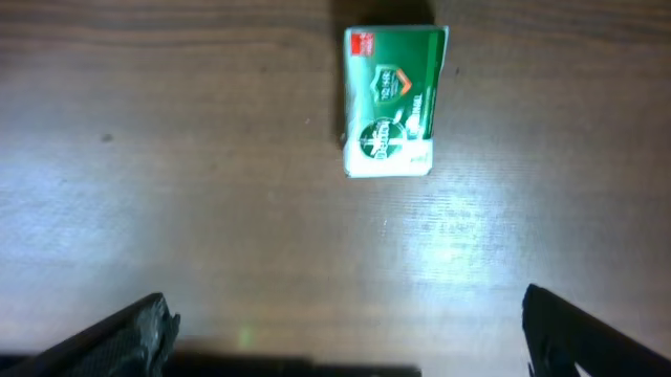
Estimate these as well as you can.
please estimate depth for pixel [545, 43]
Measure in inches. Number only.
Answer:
8.0
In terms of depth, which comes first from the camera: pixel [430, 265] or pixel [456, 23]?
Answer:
pixel [456, 23]
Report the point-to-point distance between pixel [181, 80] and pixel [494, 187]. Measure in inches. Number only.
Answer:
9.1
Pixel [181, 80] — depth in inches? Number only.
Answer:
8.8
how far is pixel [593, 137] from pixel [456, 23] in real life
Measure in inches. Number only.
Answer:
4.9
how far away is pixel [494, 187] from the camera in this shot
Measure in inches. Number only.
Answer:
9.8
